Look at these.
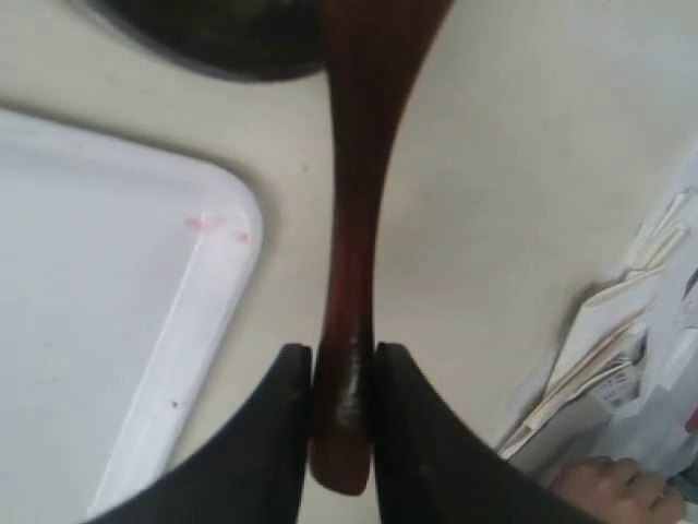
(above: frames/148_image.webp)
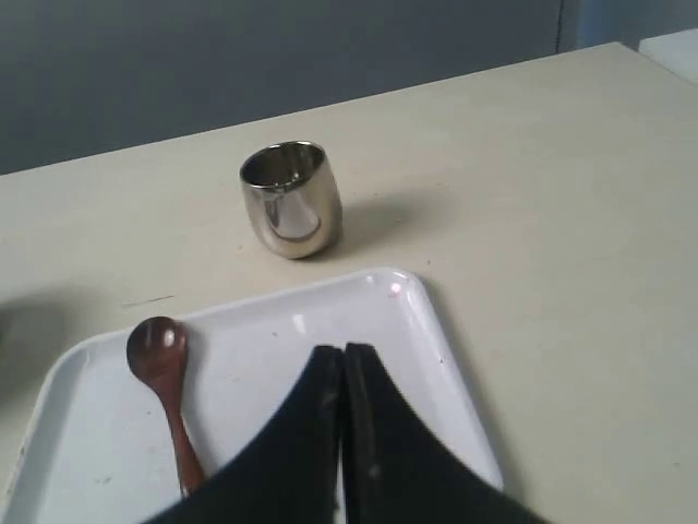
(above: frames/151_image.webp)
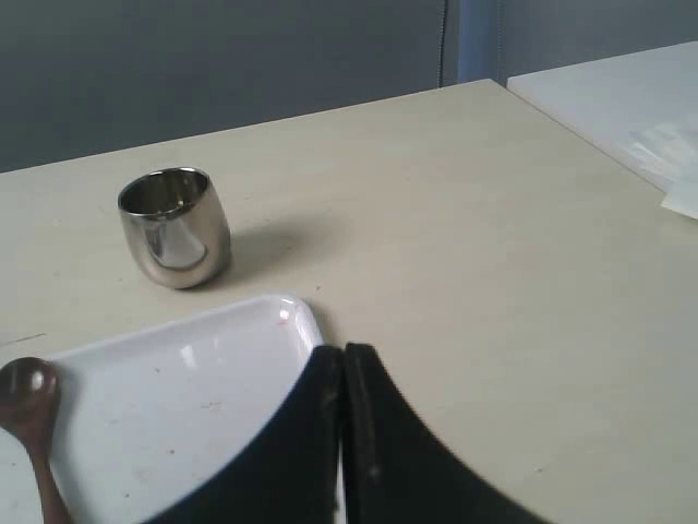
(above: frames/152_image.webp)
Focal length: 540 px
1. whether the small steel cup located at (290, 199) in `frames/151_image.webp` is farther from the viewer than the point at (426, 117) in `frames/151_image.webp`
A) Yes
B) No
B
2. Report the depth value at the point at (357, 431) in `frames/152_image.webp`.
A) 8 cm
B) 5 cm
A
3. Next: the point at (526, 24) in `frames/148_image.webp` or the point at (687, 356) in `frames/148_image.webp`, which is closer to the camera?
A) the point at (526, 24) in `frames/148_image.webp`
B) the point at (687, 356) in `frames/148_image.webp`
A
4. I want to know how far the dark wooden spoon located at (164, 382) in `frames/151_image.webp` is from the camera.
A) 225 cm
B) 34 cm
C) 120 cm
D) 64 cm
B
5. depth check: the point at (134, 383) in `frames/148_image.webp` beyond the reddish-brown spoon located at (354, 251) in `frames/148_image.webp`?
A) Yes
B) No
A
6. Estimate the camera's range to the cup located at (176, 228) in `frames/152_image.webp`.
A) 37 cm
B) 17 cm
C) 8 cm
A
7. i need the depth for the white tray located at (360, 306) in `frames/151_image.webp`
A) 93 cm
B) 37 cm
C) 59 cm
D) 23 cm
B
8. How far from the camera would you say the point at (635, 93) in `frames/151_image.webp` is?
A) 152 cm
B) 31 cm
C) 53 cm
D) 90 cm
C
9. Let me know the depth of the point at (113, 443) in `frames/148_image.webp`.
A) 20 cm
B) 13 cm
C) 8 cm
A
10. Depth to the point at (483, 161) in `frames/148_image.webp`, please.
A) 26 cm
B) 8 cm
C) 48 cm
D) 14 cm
A
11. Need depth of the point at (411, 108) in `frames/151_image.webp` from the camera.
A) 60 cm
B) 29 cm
A
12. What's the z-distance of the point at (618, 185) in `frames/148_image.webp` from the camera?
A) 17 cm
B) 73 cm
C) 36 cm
C
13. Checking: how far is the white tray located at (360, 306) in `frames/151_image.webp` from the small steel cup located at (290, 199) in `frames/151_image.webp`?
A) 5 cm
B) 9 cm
B
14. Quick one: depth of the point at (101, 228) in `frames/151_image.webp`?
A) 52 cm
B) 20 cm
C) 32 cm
A
